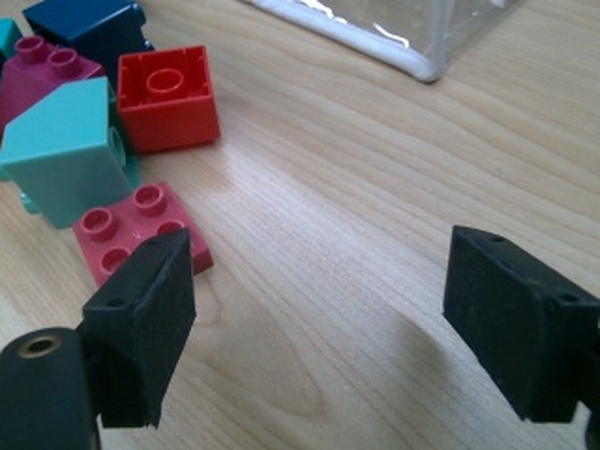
lens-to-spot at pixel <250, 137> distance ... 6.1 in
the pink brick @ <135, 229> distance to camera ... 4.0 in
the spot at pixel <143, 254> depth estimate ... 3.1 in
closer to viewer the spot at pixel <92, 284> vs the spot at pixel <385, 186> ... The spot at pixel <92, 284>
the spot at pixel <12, 229> distance from viewpoint ... 5.2 in
